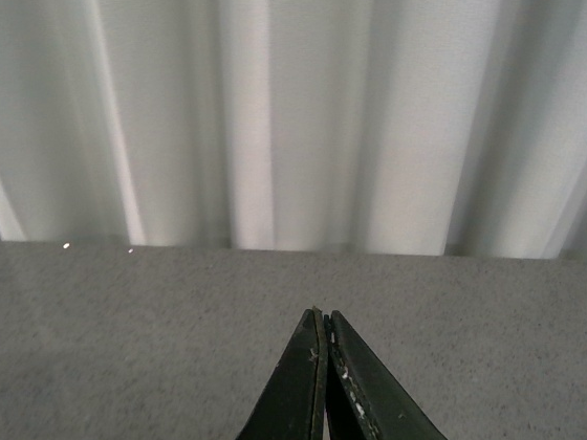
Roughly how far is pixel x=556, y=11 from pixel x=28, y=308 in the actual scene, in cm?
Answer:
60.3
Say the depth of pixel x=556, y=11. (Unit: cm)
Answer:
44.5
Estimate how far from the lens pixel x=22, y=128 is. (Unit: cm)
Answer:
49.7
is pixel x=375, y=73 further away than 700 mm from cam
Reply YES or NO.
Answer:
NO
